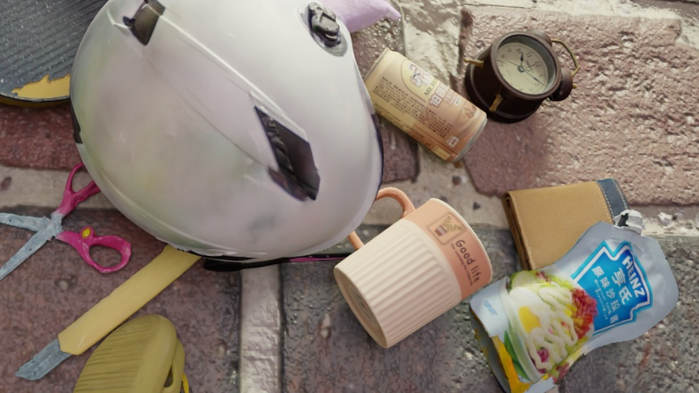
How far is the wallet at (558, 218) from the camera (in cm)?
69.7
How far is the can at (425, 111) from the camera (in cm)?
70.3
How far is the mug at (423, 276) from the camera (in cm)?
62.7
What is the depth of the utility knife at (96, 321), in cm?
60.8
